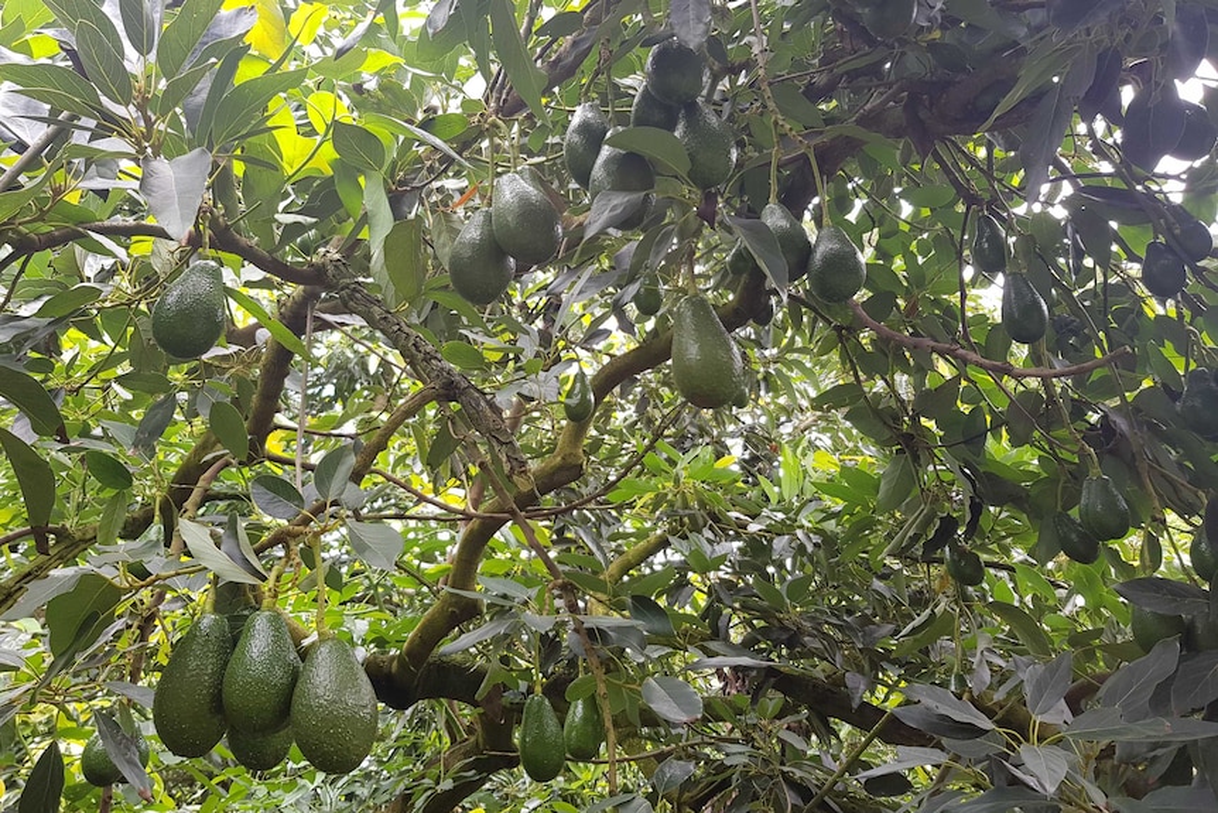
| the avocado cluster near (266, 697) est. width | 17.9 cm |
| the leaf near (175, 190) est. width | 5.9 cm |
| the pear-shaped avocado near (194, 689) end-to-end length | 12.0 cm |
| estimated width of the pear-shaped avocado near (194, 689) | 5.5 cm |
